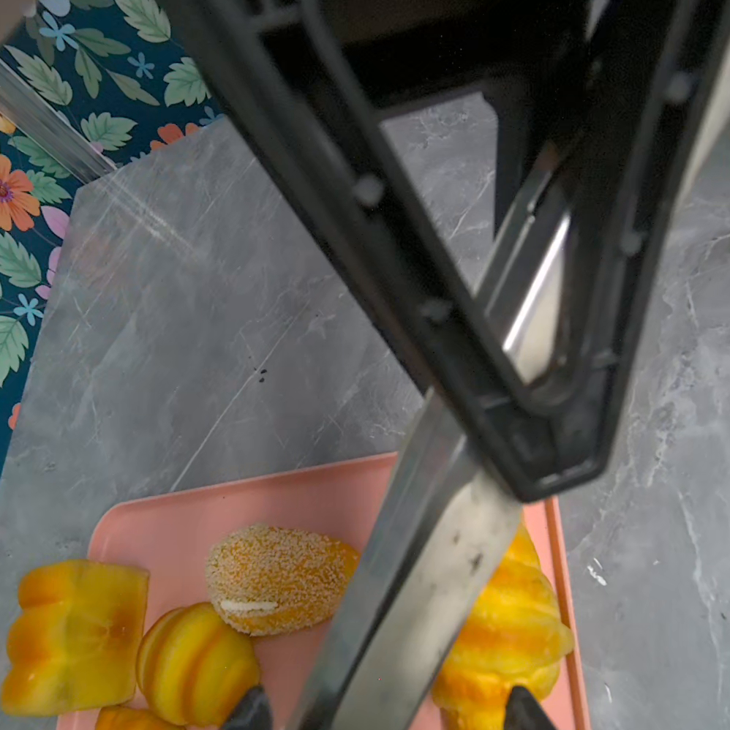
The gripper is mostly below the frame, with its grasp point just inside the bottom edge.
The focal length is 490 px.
fingertips—the pink tray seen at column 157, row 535 distance in millimetres?

361mm.

